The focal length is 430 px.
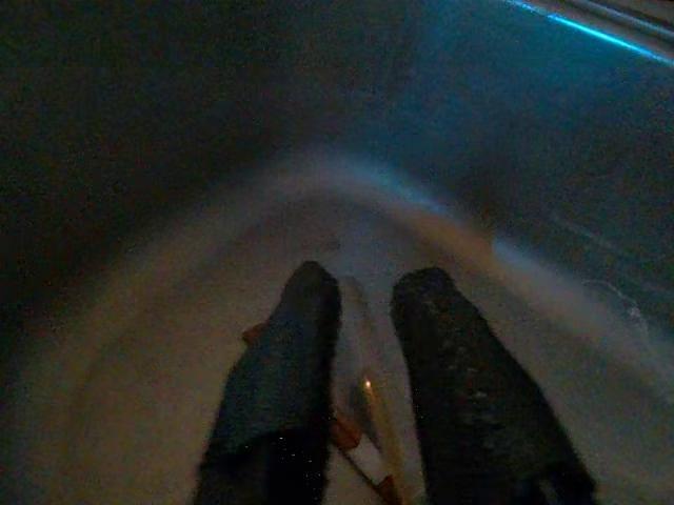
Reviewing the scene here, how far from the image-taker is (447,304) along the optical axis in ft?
0.26

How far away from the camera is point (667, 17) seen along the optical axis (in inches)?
9.18

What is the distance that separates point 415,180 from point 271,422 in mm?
276

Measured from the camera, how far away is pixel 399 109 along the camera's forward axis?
0.946 feet

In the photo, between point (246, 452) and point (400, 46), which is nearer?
point (246, 452)

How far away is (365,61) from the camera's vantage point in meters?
0.27

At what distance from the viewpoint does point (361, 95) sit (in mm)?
285

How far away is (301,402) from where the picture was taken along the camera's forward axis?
0.06m

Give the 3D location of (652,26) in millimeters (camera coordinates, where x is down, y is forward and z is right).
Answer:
(-120, 227, 171)

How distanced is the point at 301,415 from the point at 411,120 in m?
0.26

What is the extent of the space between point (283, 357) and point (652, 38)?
26.9 cm

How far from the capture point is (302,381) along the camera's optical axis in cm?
6.4

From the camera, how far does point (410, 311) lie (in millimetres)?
85

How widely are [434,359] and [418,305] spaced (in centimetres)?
1.5

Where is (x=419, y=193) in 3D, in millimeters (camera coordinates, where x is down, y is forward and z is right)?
(-41, 318, 62)

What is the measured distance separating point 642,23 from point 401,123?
0.14m

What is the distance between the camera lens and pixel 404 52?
0.874 feet

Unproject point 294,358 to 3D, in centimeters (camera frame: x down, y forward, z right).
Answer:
(1.8, 6.6, -0.7)

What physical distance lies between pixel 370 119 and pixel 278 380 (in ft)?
0.85
